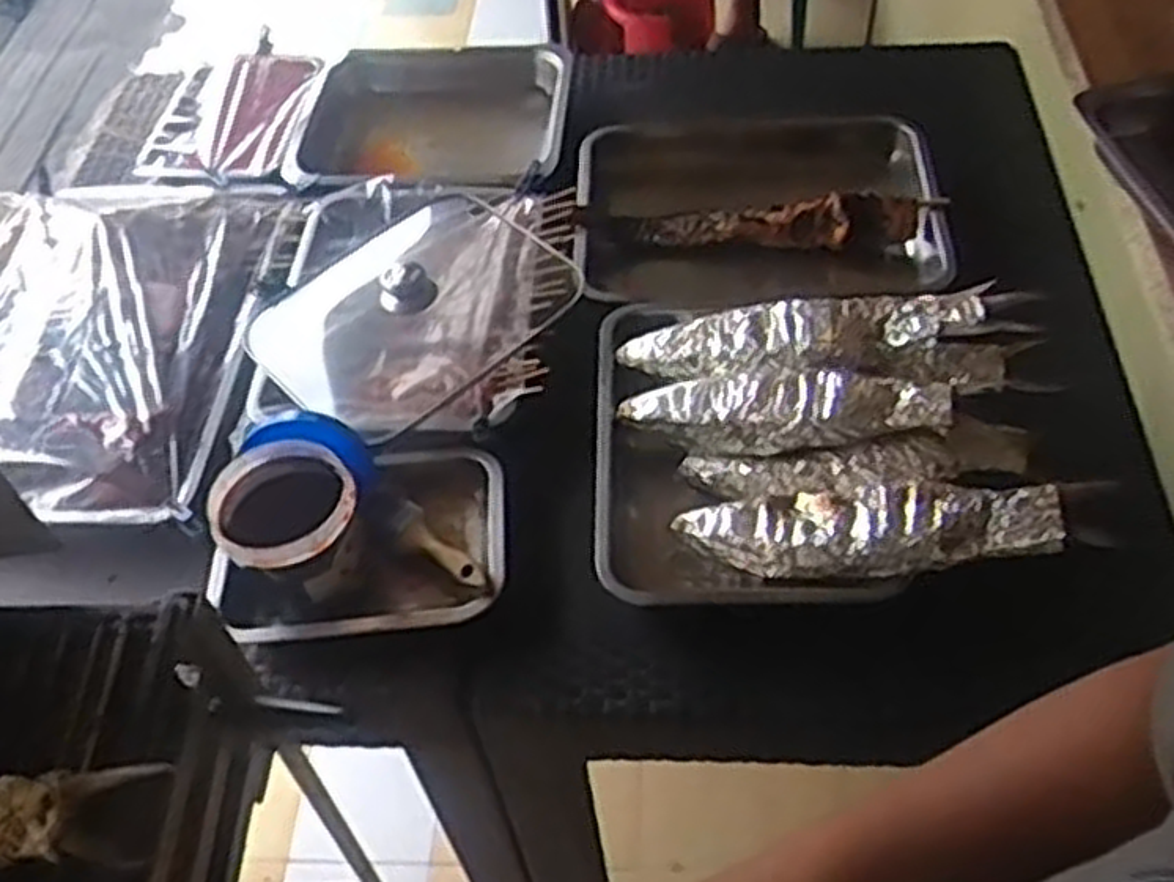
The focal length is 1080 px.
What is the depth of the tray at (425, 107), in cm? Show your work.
Endpoints: (303, 116), (566, 114)
Real size ≈ 34.2 cm
Apparent size = √((566 - 303)² + (116 - 114)²) = 263 px
Distance = focal length · real size / apparent size = 1080 · 34.2 / 263 = 140.4 cm
